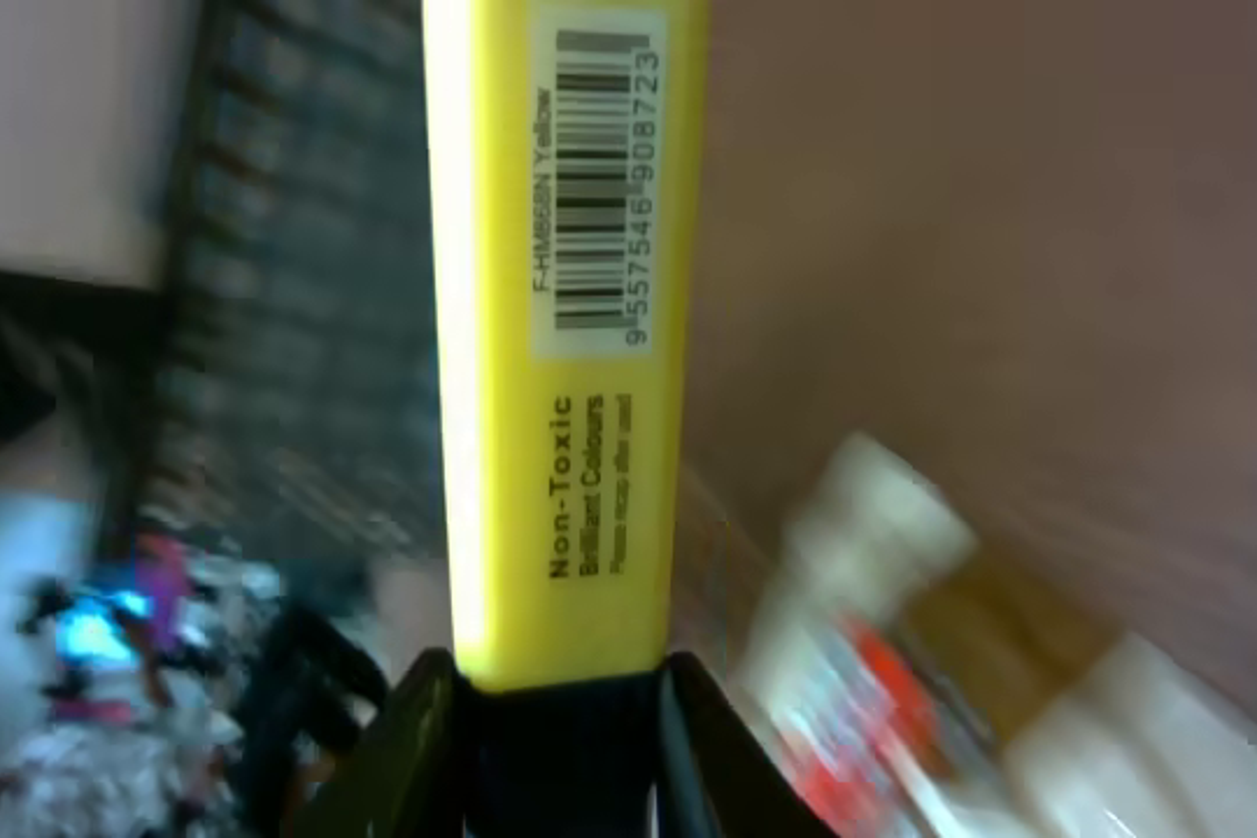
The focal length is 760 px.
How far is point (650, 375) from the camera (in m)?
0.075
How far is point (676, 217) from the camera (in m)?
0.072
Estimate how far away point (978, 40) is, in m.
0.280
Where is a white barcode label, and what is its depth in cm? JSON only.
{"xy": [594, 45], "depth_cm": 6.6}
